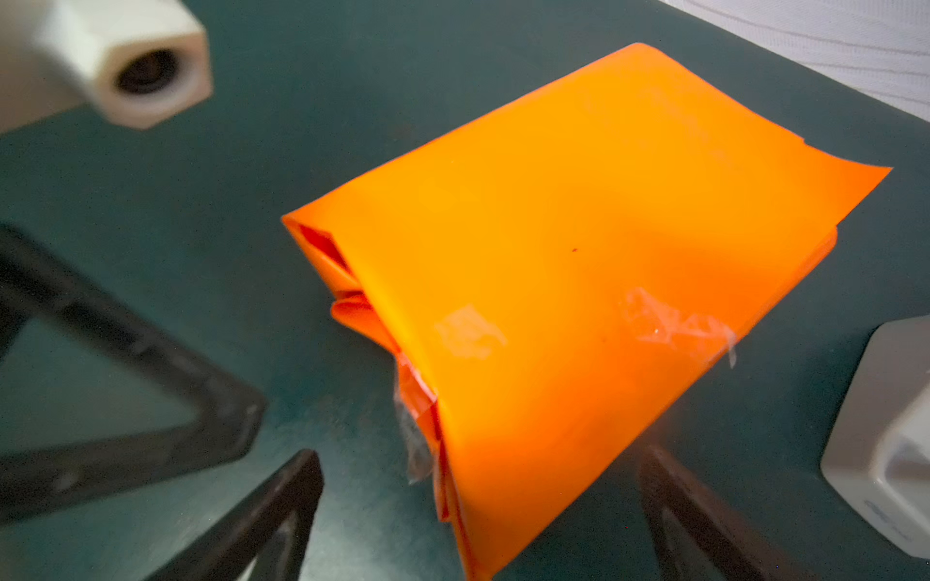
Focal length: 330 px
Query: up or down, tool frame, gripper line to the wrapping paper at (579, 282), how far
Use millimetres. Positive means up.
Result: +28
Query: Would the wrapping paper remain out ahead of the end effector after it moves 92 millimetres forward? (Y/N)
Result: N
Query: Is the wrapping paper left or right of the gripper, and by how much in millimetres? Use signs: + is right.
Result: +44
